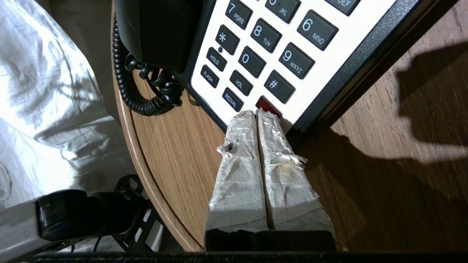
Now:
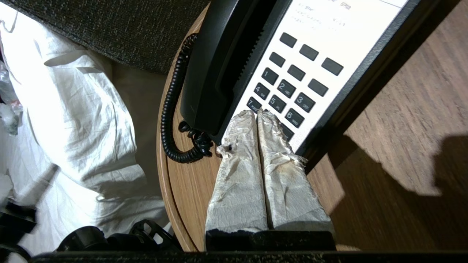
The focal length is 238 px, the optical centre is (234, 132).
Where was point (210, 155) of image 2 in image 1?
[180, 103]
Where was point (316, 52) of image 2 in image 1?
out of view
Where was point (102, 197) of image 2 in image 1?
[74, 155]
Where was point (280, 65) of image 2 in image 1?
out of view
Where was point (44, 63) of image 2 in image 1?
out of view
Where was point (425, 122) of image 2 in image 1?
out of view
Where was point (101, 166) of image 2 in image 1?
[63, 121]
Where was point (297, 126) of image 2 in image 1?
[325, 46]
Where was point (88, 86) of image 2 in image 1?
[13, 14]
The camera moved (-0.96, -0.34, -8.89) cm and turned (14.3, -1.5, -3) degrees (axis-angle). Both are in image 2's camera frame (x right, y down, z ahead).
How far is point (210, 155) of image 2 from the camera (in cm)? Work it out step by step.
Match in image 1: (180, 103)
Lens distortion: small
Corrected for the turn = (180, 103) rotated by (-14.3, 1.5, 3) degrees = (187, 160)
Disparity in x = 187 - 210 = -23 px
Pixels from centre = 187 - 234 = -47 px
Depth = (focal length × move right - pixels from centre × move ahead) / disparity = (238 × (-0.96) - (-47) × (-8.89)) / (-23) = (-228.48 - 417.83) / (-23) = -646.31 / (-23) = 28.1 cm
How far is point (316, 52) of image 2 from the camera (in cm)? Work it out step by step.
Match in image 1: out of view, so can't triangulate
Depth by eye ≈ 17.2 cm
